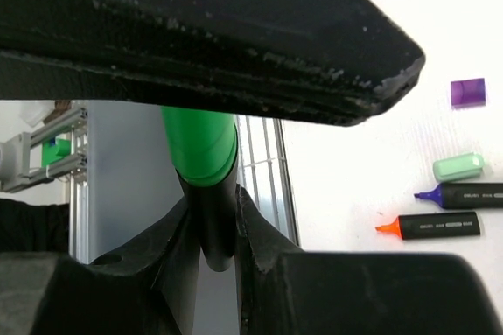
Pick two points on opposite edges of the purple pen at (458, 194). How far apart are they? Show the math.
True span ≈ 2.7 cm
Endpoints: (458, 182), (458, 208)
Span in the image = 208 - 182 = 26 px
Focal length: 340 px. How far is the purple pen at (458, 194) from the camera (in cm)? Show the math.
Distance = focal length · true span / span in the image = 340 · 2.7 / 26 = 35.3 cm
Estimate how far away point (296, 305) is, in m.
0.031
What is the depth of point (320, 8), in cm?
4.4
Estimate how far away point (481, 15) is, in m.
0.374
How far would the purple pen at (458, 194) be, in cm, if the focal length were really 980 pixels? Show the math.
Distance = focal length · true span / span in the image = 980 · 2.7 / 26 = 101.8 cm
